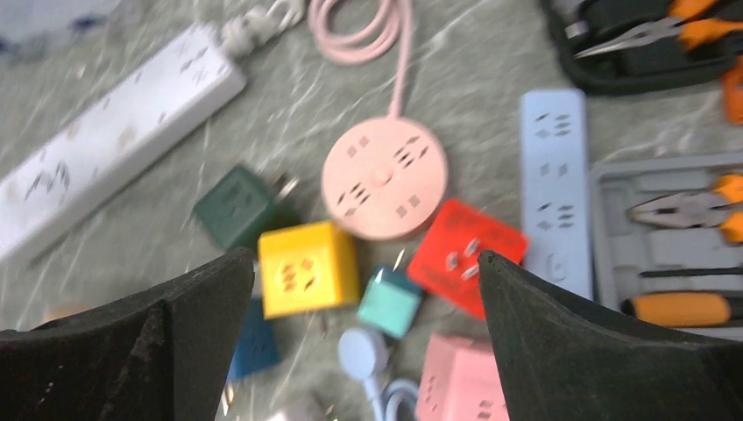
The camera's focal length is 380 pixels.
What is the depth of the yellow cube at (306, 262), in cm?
26.7
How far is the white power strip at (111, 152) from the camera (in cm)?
38.9
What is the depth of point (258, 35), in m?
0.374
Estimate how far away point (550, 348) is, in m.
0.086
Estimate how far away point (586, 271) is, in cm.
25.9
